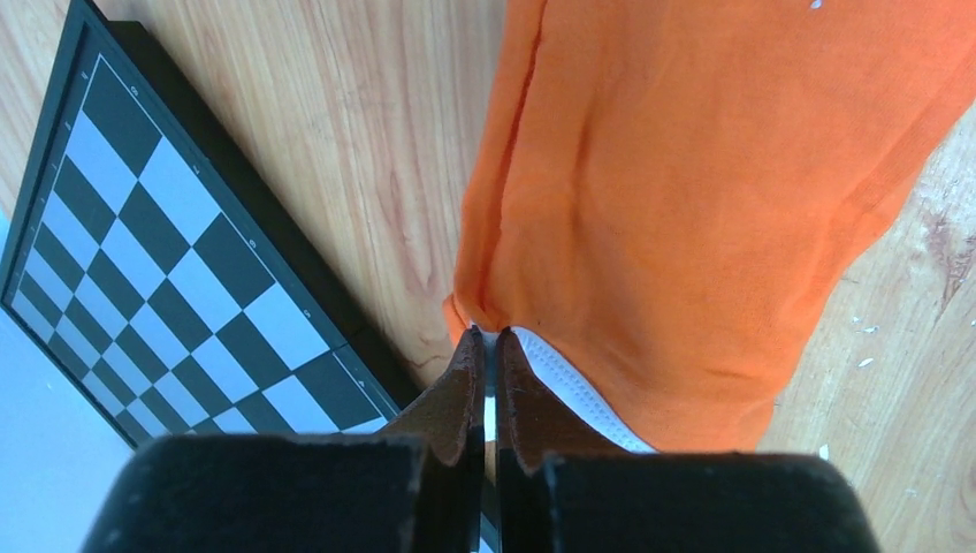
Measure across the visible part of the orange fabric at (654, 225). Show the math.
True span ≈ 11.1 cm
Endpoints: (463, 225), (889, 225)
Span in pixels = 889 - 463 = 426 px
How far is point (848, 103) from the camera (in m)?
0.104
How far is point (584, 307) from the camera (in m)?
0.151
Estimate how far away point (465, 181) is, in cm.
16.7
